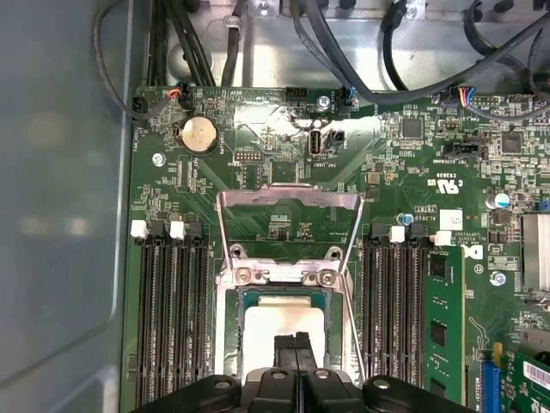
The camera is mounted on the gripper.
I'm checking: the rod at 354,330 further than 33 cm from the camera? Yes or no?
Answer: no
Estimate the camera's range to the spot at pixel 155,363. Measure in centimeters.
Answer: 18.8 cm
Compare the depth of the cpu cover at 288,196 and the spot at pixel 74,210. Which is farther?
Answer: the cpu cover at 288,196
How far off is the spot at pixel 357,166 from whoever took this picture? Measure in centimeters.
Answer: 19.6 cm
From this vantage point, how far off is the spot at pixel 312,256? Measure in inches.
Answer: 7.6 in
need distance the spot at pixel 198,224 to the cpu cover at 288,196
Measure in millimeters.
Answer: 52 mm
